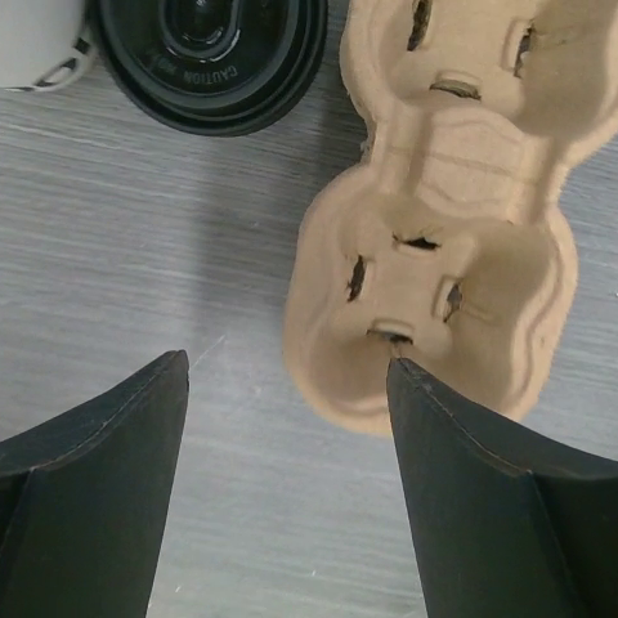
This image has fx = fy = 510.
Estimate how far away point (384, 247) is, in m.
0.222
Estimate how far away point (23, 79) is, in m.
0.182
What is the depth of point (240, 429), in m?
0.257
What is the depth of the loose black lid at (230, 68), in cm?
19.3
